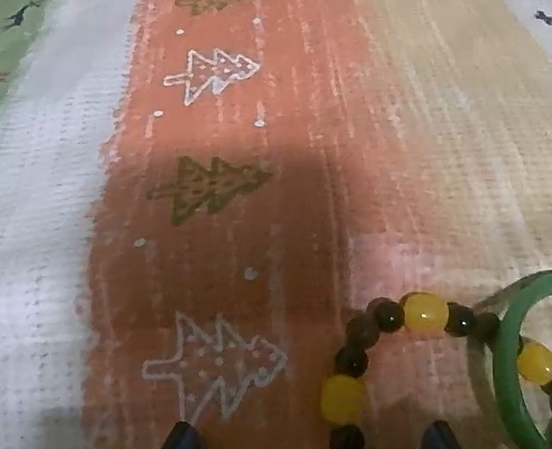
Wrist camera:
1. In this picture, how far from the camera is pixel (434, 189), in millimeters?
152 millimeters
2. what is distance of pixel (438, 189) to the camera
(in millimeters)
153 millimeters
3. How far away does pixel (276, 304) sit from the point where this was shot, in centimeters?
13 centimeters
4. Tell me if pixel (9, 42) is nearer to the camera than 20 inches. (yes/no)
Yes
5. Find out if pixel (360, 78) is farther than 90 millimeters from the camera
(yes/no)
Yes
